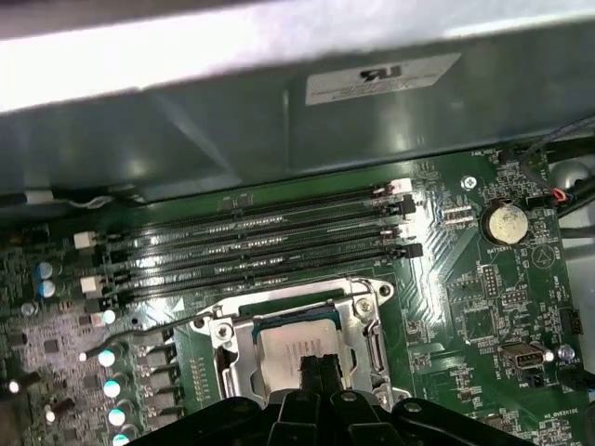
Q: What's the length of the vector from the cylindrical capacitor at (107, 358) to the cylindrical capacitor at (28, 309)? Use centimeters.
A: 4.8 cm.
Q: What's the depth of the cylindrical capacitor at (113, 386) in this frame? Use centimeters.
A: 17.6 cm.
